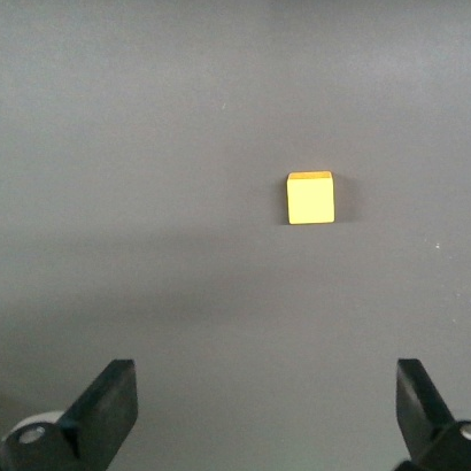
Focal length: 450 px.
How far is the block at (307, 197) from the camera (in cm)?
49.8
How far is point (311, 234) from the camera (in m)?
0.553
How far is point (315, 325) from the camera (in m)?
0.583
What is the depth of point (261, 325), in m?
0.587
